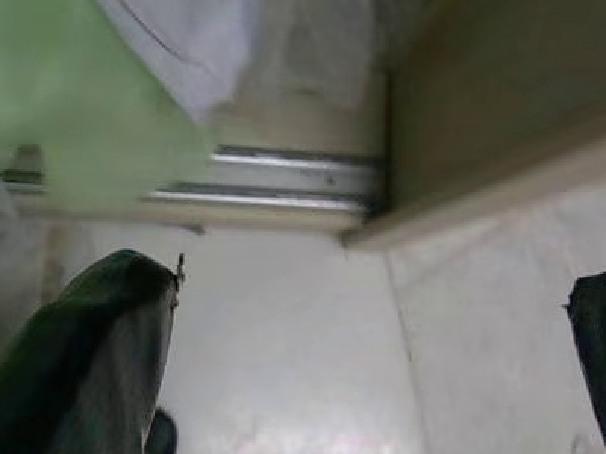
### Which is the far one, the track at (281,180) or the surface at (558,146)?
the track at (281,180)

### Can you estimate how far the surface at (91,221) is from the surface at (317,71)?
12.0 inches

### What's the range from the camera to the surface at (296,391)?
25.5 inches

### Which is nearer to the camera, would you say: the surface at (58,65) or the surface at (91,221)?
the surface at (58,65)

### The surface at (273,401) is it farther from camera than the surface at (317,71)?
yes

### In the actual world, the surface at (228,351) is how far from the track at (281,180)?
7.5 inches

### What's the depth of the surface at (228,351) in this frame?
24.9 inches

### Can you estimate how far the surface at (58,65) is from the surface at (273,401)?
18.1 inches

